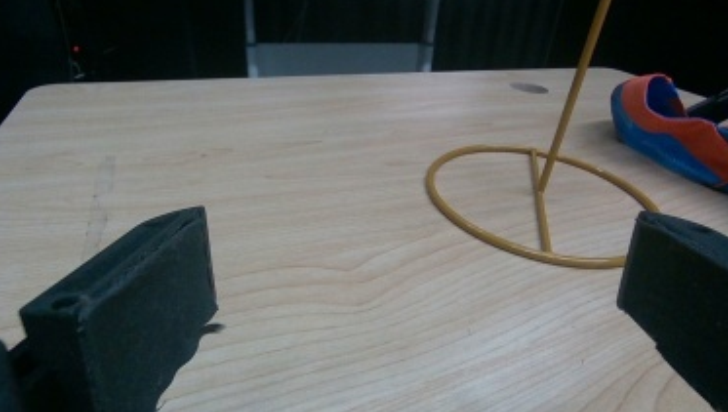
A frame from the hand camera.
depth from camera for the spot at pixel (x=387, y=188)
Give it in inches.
11.6 in or so.
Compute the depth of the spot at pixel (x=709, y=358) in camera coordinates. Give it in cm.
Its depth is about 7.0 cm.
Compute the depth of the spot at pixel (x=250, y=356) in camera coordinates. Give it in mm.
I'd say 170 mm.
